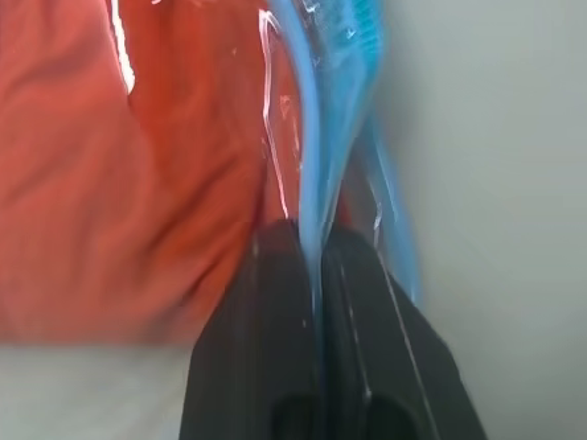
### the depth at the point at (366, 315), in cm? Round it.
About 7 centimeters

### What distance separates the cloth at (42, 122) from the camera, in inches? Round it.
About 5 inches

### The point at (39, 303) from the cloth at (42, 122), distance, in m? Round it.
About 0.05 meters

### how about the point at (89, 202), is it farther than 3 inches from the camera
Yep

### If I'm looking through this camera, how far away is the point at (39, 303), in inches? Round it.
About 5 inches

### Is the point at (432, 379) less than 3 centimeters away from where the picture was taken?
Nope

